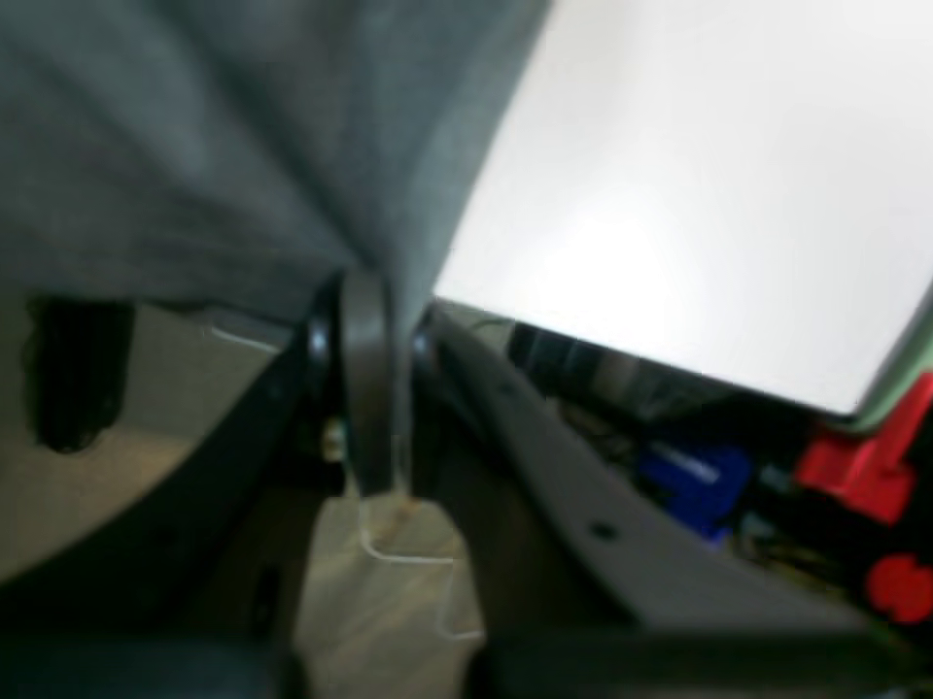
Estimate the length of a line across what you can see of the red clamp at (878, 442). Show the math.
Actual span: about 5.4 cm
Opposite edges: (841, 503), (923, 373)
Span in pixels = sqrt((923 - 841)^2 + (503 - 373)^2) = 154 px
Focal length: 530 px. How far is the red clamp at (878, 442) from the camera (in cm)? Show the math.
Distance = focal length * actual span / span in pixels = 530 * 5.4 / 154 = 18.6 cm
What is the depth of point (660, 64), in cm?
13.3
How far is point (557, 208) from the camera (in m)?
0.14
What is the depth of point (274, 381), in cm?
8.7
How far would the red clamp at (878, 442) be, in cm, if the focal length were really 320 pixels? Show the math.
Distance = focal length * actual span / span in pixels = 320 * 5.4 / 154 = 11.2 cm
